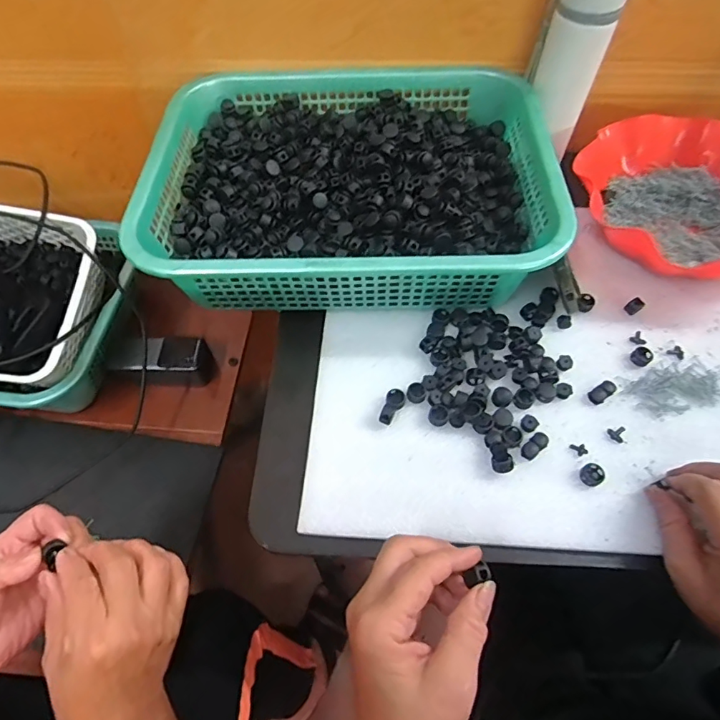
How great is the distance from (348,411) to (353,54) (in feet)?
1.30

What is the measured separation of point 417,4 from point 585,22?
165 mm

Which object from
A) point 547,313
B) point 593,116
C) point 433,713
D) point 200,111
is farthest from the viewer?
point 593,116

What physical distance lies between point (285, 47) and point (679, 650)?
2.362ft

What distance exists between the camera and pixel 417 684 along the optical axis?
252 mm

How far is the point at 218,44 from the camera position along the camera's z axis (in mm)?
544

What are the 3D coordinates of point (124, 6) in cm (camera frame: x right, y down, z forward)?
(-24.5, -36.8, 50.7)

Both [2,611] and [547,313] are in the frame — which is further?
[547,313]

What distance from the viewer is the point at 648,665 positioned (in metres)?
0.44

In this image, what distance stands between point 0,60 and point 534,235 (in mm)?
637

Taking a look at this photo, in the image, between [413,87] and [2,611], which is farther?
[413,87]

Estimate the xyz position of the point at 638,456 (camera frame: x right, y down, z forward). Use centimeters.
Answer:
(23.4, 8.1, 40.9)

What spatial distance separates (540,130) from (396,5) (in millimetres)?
198

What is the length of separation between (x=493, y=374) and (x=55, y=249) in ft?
1.90

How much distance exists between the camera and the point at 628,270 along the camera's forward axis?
51.8 cm

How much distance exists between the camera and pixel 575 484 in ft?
1.30

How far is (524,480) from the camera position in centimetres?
40.1

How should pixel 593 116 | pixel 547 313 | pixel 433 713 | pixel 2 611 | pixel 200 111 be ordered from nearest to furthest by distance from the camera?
pixel 433 713 < pixel 2 611 < pixel 547 313 < pixel 200 111 < pixel 593 116

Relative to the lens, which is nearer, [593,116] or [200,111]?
[200,111]

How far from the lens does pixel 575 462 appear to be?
40.6 cm

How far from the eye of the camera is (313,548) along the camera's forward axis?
0.38m

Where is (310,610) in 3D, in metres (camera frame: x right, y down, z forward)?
(-0.101, 0.508, 0.987)

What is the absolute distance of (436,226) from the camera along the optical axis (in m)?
0.46
